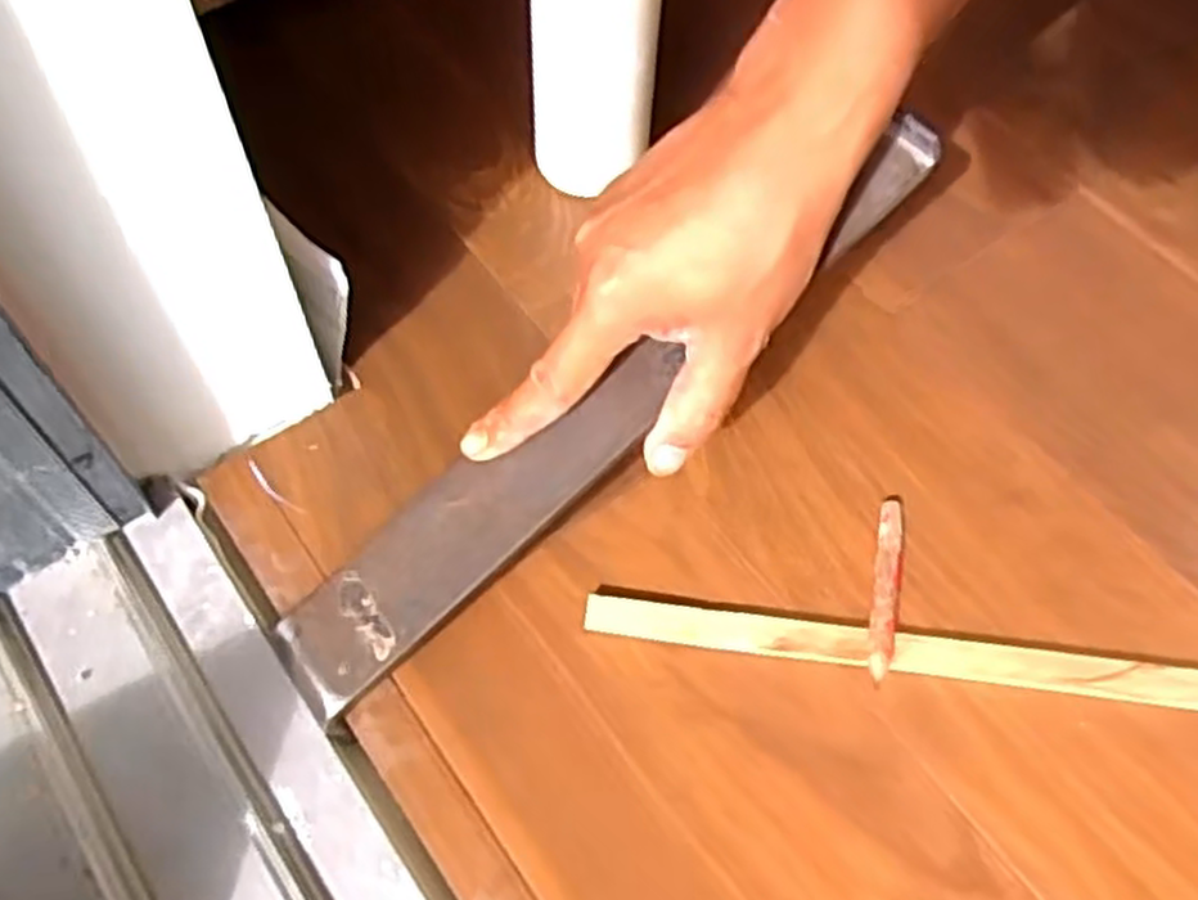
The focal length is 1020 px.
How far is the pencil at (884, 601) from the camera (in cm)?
44.1
